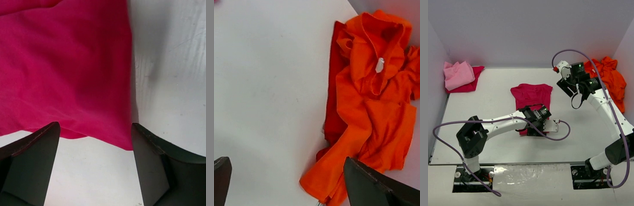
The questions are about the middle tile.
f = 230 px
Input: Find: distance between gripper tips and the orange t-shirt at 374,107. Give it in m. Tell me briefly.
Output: Around 0.367 m to the orange t-shirt at 374,107.
